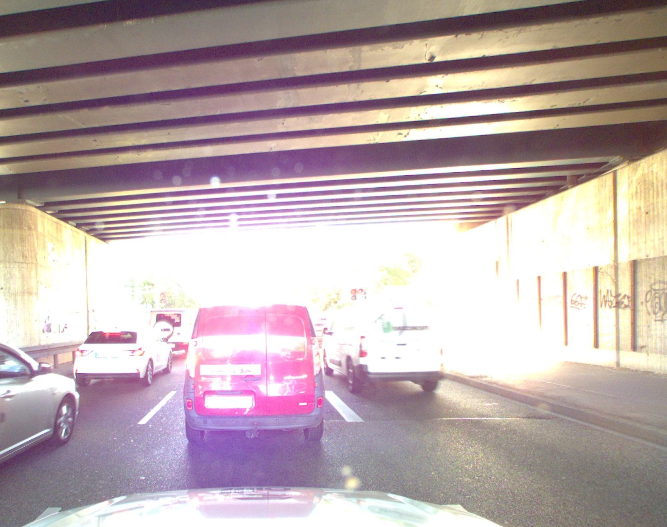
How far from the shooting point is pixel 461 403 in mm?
8235

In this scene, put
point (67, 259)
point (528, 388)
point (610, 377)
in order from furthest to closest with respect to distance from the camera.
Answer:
point (67, 259) > point (610, 377) > point (528, 388)

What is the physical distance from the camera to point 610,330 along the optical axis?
11.9 m

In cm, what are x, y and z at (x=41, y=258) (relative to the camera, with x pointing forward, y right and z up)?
(1182, -877, 22)

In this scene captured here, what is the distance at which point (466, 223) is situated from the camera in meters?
20.6

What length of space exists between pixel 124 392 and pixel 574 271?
38.6 ft

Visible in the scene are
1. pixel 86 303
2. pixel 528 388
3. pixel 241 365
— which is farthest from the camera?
pixel 86 303

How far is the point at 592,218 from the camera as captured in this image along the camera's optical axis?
12590 mm

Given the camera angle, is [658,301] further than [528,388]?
Yes

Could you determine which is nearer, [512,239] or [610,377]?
[610,377]

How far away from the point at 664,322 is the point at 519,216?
584cm

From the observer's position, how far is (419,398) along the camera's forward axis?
27.9 ft

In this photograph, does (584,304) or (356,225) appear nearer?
(584,304)

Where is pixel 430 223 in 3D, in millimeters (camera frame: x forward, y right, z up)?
(19649, 3716, 1527)

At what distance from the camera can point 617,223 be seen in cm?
1188

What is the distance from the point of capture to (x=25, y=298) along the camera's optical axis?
11.0m

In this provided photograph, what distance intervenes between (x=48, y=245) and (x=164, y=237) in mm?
6562

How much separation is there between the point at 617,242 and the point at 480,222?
8.93 meters

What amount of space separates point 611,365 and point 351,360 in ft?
21.4

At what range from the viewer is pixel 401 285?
75.7 metres

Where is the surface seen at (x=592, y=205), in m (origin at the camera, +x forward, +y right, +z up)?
(12.64, 6.17, 1.29)

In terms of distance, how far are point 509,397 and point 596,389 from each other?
4.45ft

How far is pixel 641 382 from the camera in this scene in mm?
9324
